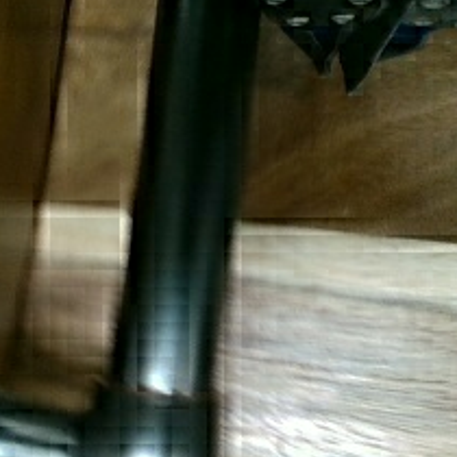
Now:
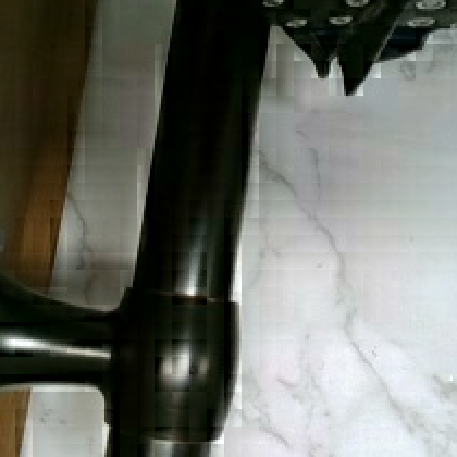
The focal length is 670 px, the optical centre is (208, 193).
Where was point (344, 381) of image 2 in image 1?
out of view
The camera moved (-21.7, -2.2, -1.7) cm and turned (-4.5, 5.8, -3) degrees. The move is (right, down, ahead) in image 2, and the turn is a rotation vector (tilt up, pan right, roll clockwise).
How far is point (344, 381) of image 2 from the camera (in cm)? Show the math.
Same point in image 1: out of view, so can't triangulate
Estimated depth ≈ 21.5 cm
